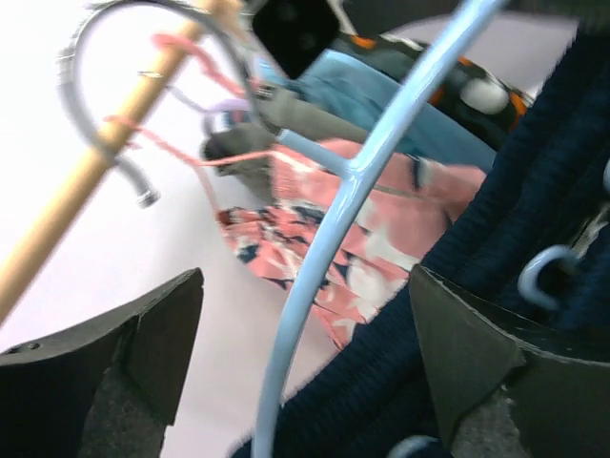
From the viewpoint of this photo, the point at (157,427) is 10.5 centimetres away.
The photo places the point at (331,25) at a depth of 19.0 centimetres.
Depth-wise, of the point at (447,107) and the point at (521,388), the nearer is the point at (521,388).
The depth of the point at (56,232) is 34.4 centimetres.
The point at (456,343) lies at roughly 10.3 centimetres from the camera.
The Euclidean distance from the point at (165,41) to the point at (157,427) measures 41.8 centimetres.
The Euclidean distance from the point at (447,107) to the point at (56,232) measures 37.6 centimetres.
